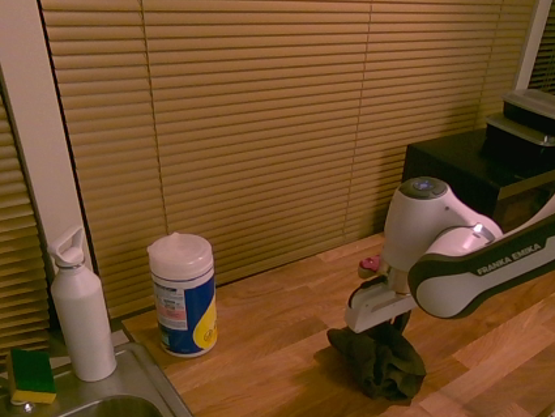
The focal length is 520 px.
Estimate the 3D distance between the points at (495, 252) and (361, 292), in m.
0.252
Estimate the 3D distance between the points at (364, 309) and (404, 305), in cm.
9.4
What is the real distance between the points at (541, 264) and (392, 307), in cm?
30.8
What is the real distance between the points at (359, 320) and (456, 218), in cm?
22.8
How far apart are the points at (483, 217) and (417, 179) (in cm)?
11.0
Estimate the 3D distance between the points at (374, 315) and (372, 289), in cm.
5.1
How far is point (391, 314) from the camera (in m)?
0.885
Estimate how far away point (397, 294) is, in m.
0.850
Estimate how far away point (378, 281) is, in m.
0.826
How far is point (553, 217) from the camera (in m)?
0.585
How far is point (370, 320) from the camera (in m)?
0.862
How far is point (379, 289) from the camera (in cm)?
83.4
